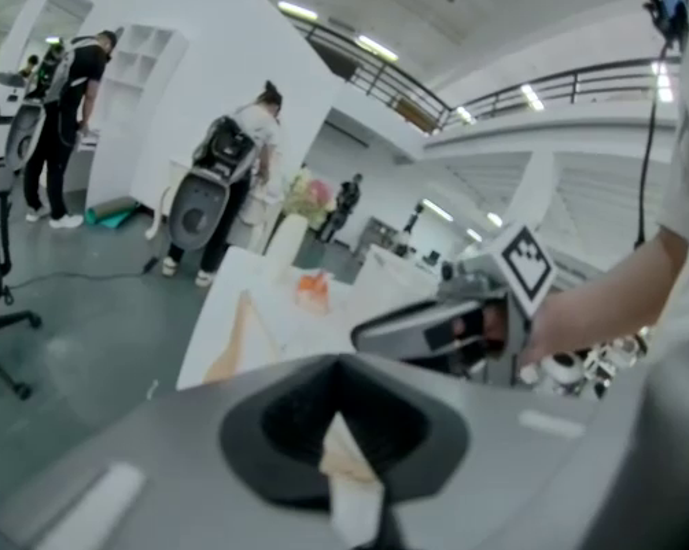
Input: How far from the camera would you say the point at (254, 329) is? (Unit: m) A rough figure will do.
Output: 0.39 meters or so.
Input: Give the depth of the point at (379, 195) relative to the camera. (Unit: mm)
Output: The point at (379, 195) sits about 4384 millimeters away.
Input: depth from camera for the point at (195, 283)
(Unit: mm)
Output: Maybe 1387 millimeters.
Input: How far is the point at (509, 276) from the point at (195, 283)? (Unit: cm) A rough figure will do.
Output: 179 centimeters
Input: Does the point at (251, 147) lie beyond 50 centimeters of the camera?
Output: Yes
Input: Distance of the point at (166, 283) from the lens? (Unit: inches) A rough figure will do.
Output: The camera is 47 inches from the point at (166, 283).
